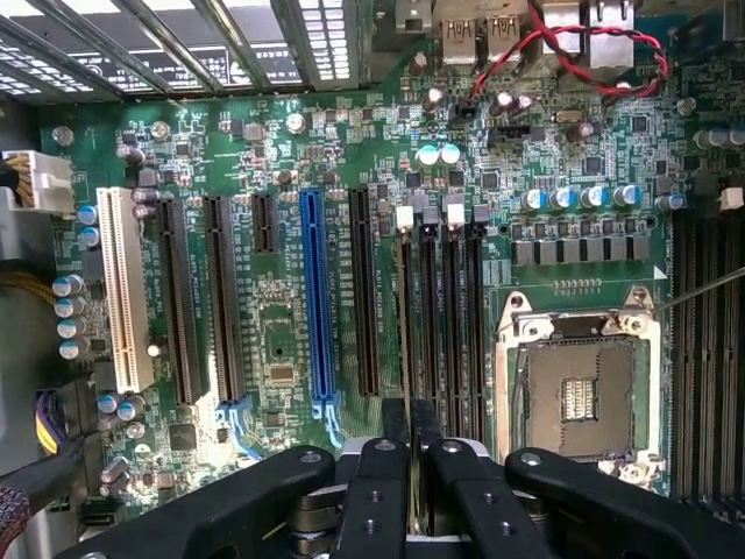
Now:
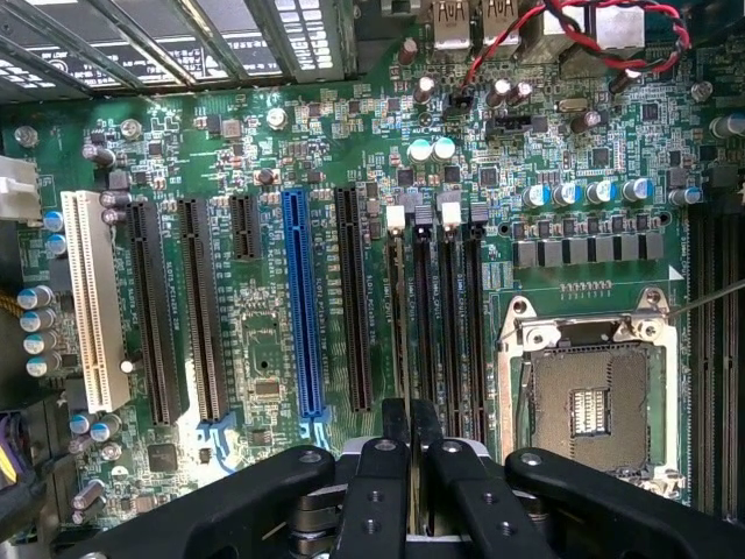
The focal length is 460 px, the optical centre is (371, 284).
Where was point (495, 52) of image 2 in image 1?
[498, 68]
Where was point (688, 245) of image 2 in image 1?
[672, 247]
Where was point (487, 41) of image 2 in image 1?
[491, 57]
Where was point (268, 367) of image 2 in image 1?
[282, 354]
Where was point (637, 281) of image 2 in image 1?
[624, 279]
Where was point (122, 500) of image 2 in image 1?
[144, 475]
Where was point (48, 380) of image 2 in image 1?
[78, 363]
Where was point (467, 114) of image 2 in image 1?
[471, 123]
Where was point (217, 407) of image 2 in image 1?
[235, 389]
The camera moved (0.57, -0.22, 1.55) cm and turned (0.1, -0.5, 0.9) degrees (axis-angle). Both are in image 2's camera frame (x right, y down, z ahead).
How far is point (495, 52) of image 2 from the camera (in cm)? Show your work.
Match in image 1: (498, 68)
Lens distortion: small
With the camera's turn undone = (498, 68) rotated by (-0.1, 0.5, -0.9) degrees = (499, 66)
Shift in y = 66 - 52 = 14 px
Pixels from centre = 66 - 284 = -218 px
Depth = (focal length · move down - pixels from centre · move ahead) / shift = (460 · (-0.22) - (-218) · 1.55) / 14 = (-101.2 - (-337.9)) / 14 = 236.7 / 14 = 16.9 cm
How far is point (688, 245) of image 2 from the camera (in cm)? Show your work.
Match in image 1: (672, 247)
Lens distortion: small
With the camera's turn undone = (672, 247) rotated by (-0.1, 0.5, -0.9) degrees = (677, 243)
Shift in x = 677 - 688 = -11 px
Pixels from centre = 677 - 371 = 306 px
Depth = (focal length · move right - pixels from centre · move ahead) / shift = (460 · 0.57 - 306 · 1.55) / (-11) = (262.2 - 474.3) / (-11) = -212.1 / (-11) = 19.3 cm
